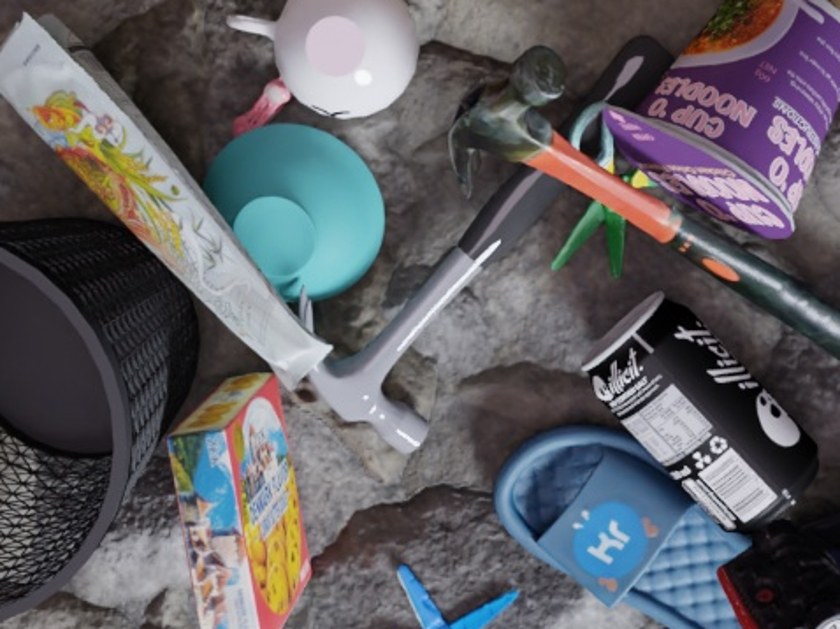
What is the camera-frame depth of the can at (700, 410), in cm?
100.7
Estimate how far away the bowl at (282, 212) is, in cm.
102.3
